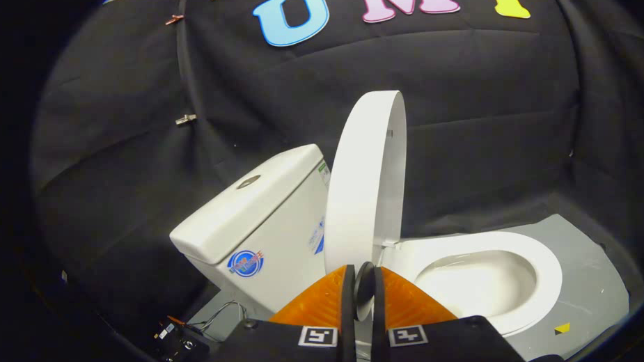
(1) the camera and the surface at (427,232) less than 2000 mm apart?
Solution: Yes.
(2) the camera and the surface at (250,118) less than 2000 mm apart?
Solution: Yes.
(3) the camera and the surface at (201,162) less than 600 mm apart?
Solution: No.
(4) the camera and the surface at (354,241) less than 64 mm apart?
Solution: No.
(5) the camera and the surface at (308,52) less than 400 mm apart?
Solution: No.
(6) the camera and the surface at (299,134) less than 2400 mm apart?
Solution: Yes.
